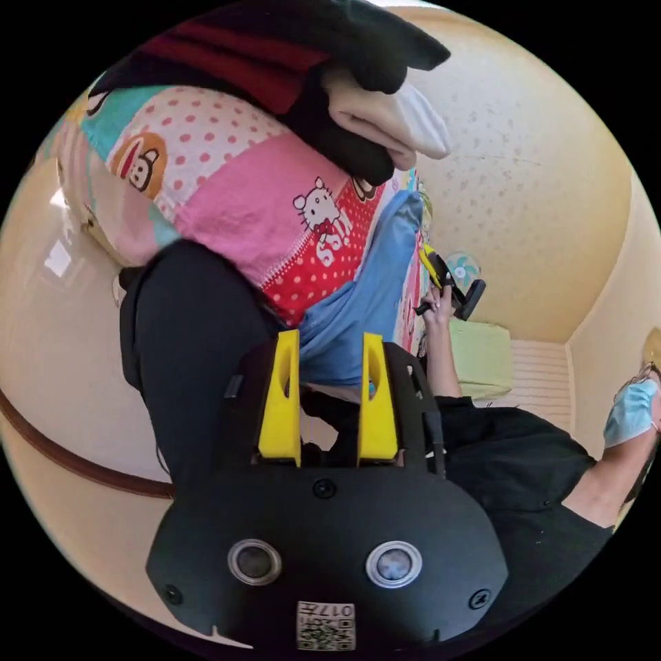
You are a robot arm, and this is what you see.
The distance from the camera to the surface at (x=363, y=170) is 0.28 m.
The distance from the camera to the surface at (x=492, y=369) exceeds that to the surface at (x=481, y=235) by 0.61 m.
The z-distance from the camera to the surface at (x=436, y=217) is 1.30 m.
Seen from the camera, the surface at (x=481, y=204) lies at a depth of 1.03 m.
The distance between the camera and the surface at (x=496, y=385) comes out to 1.78 m.
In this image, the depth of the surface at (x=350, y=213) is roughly 0.29 m.
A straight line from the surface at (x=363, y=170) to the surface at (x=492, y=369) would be 2.56 m long.
